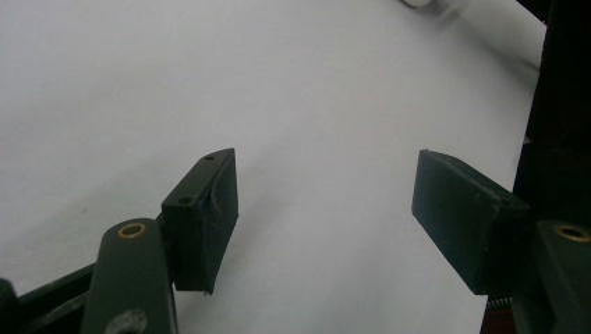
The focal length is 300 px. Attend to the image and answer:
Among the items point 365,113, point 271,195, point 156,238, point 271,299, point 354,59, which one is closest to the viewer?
point 156,238

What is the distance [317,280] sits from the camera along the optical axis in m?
0.145

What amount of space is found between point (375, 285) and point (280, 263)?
0.171ft

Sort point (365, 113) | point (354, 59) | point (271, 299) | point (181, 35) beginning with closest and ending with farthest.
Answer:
point (271, 299) → point (181, 35) → point (365, 113) → point (354, 59)

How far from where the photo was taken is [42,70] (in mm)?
143

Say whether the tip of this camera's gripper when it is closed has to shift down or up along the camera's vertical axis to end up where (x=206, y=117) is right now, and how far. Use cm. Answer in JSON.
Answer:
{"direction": "up", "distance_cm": 3.3}

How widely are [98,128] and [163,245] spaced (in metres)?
0.103

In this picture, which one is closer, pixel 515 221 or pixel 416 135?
pixel 515 221

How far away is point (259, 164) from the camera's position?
163 mm

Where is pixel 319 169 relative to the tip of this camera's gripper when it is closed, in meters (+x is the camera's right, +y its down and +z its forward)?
(0.004, -0.005, 0.064)

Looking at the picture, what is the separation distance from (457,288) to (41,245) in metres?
0.203

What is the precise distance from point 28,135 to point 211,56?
0.101 metres

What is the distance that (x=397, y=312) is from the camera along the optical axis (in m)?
0.152

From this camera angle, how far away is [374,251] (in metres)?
0.164

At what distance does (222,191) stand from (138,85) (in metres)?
0.104

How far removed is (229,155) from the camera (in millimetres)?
102

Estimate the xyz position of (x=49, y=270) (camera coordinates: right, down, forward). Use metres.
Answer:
(-0.090, 0.039, 0.110)

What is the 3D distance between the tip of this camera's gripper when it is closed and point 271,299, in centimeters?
6.1

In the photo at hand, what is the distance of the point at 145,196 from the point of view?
134 millimetres

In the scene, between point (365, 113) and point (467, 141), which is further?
point (467, 141)

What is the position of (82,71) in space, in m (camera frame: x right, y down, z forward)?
(-0.106, -0.048, 0.150)

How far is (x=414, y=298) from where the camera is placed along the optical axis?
0.159 metres

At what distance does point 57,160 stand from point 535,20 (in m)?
0.580

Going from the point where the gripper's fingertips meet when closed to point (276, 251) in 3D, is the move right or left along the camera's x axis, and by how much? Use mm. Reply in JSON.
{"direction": "left", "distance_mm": 19}

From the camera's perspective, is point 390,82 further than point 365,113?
Yes

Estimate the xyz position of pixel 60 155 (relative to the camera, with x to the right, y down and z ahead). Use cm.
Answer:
(-10.1, -0.5, 12.9)

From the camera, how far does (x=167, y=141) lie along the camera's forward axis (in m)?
0.150
